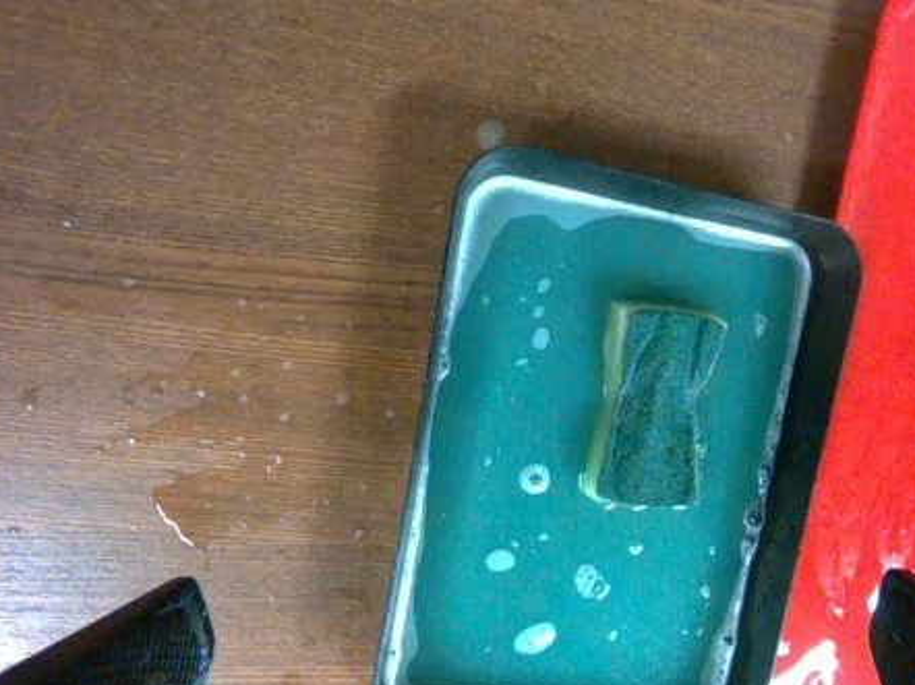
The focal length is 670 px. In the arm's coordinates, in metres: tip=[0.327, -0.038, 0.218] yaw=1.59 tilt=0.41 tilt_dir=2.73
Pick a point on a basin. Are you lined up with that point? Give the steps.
Basin: pixel (504, 477)
Going straight down, the gripper lands at: (461, 404)
Offset right in the image ≈ 0.020 m
Offset up in the image ≈ -0.035 m
Image right, in the arm's axes = (cos(yaw), sin(yaw)) = (cos(1.59), sin(1.59)) = (-0.019, 1.000)
Image up, in the arm's axes = (-sin(yaw), cos(yaw)) = (-1.000, -0.019)
Move = offset right × image right + offset up × image up = 0.020 × (-0.019, 1.000) + (-0.035) × (-1.000, -0.019) = (0.035, 0.021) m
New position = tip + move = (0.327, -0.038) + (0.035, 0.021) = (0.362, -0.017) m
Length of the move = √(0.035² + 0.021²) = 0.041 m
Lined up (within 0.02 m)? 0.041 ≥ 0.02, so no
